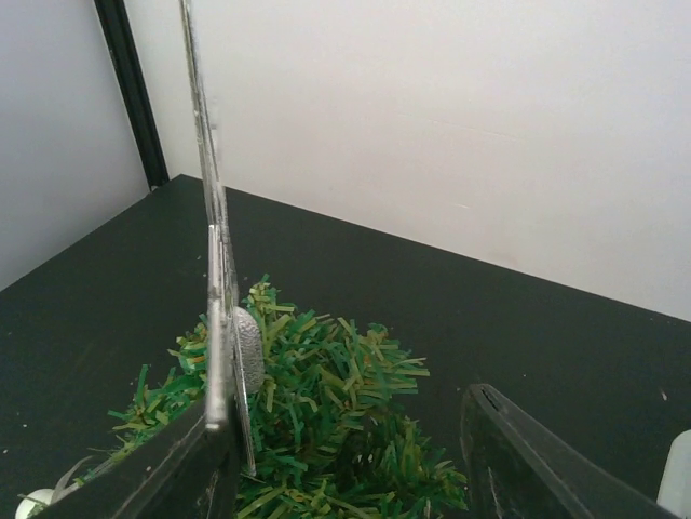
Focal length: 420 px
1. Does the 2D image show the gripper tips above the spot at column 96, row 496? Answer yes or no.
Yes.
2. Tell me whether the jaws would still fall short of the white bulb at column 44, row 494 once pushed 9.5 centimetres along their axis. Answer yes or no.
No.
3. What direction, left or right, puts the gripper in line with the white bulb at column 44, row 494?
Left.
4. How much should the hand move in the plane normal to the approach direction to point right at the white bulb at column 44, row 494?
Left by 12.5 centimetres; down by 8.9 centimetres.
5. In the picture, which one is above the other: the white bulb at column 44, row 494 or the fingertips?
The fingertips.
